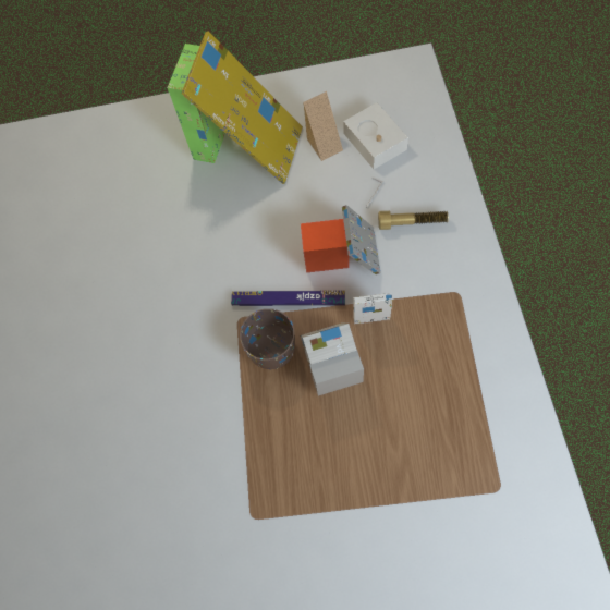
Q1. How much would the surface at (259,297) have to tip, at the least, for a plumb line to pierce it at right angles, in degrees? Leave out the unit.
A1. 2

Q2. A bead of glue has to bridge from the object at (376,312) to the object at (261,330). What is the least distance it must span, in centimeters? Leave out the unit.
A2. 9.4

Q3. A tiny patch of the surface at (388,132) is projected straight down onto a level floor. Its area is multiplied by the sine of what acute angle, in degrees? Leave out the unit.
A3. 90

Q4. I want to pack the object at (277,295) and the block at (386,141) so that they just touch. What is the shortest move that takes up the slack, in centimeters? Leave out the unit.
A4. 23.7

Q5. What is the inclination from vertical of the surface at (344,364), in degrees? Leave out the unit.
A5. 90

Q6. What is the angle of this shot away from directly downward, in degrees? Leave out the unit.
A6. 24

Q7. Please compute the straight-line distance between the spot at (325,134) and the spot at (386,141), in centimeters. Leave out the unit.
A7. 10.4

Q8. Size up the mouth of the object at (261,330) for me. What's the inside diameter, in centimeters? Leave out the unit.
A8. 7.8

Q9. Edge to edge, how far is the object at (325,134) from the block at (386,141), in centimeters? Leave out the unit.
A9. 1.8

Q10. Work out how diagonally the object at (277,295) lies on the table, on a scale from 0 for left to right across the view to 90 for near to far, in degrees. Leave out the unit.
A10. 1

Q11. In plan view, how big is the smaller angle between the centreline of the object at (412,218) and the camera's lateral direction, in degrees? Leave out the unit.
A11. 2

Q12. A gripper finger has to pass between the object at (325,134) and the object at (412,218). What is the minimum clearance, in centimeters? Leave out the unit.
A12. 14.8

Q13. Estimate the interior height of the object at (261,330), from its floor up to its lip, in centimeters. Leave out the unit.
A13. 5.4

